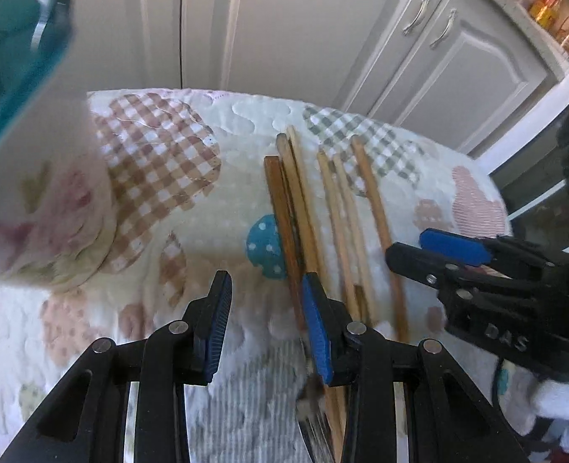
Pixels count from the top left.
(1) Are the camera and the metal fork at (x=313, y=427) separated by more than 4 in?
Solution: Yes.
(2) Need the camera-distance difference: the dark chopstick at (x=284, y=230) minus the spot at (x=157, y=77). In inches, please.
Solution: -10.8 in.
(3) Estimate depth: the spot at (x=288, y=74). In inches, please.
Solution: 18.4 in.
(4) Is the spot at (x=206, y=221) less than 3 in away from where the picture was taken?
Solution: No.
